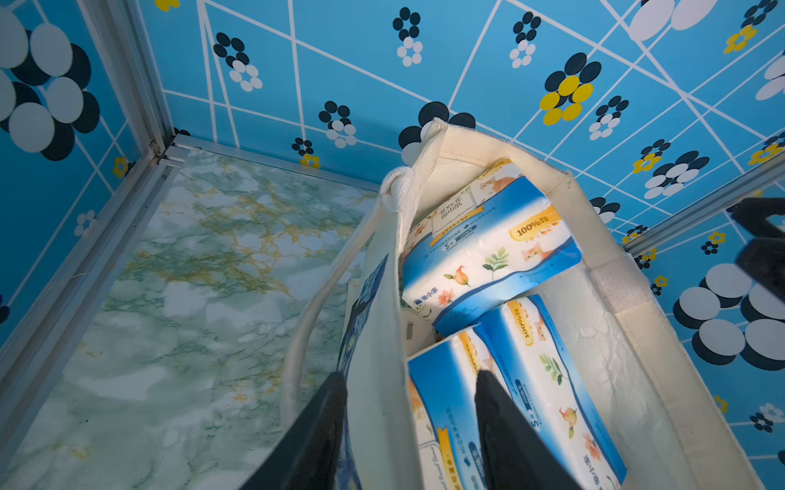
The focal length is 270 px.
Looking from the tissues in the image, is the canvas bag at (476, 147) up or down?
up
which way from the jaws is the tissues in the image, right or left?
right
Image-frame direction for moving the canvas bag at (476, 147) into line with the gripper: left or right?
left
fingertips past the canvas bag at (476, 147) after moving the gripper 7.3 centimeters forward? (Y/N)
N
